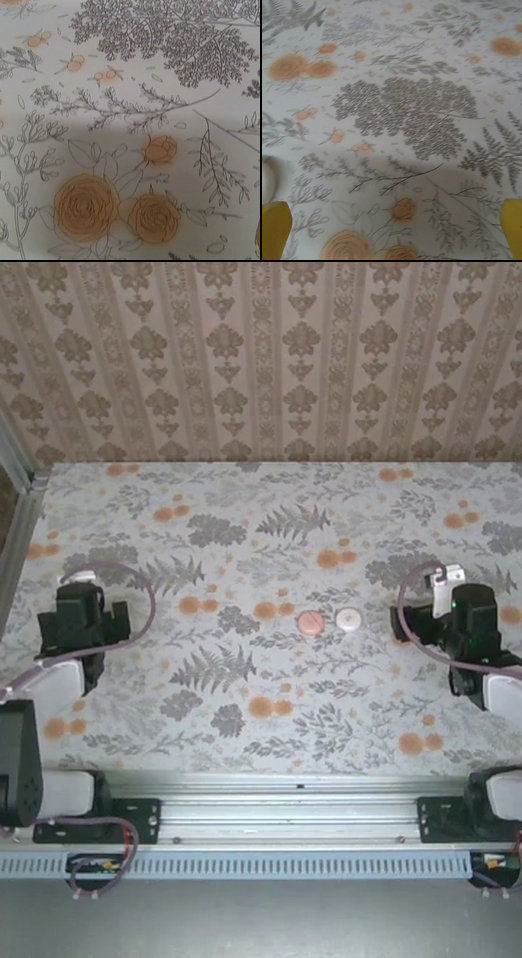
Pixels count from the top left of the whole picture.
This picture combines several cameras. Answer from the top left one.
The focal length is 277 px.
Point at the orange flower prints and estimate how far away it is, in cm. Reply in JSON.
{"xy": [86, 207], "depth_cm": 16.3}
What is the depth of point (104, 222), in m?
0.16
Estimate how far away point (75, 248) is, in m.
0.15
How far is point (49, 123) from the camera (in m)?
0.19
